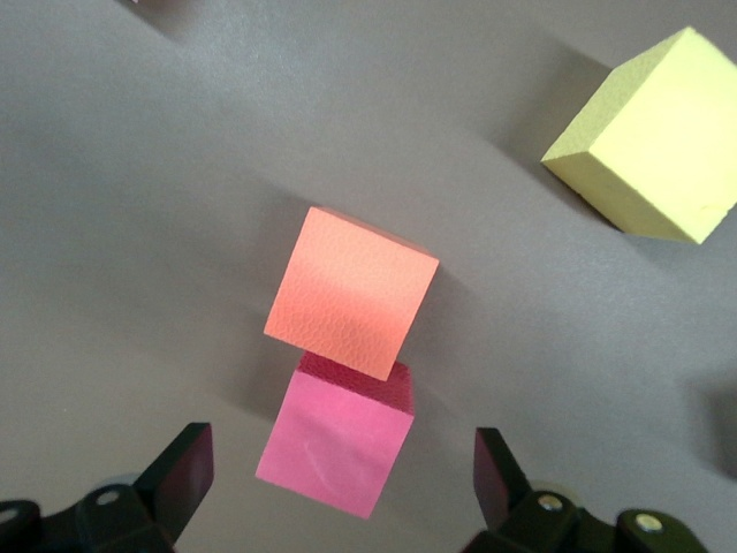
Looking at the red block at pixel (335,444) and the worktop at pixel (150,195), what sits nearer the lens is the red block.
Looking at pixel (513,358) and the yellow block at pixel (651,144), what sits nearer the lens is the yellow block at pixel (651,144).
Looking at pixel (343,36) and pixel (409,480), what sits nearer the lens is pixel (343,36).
Looking at pixel (715,364) and the orange block at pixel (351,293), what sits nearer the lens is the orange block at pixel (351,293).
Looking at pixel (689,444) and pixel (476,459), what sits nearer the lens is pixel (476,459).
Looking through the camera, pixel (533,385) is about two hundred sixty-two millimetres away.
From the orange block at pixel (351,293) to the red block at pixel (335,444) it is seventy-three millimetres.
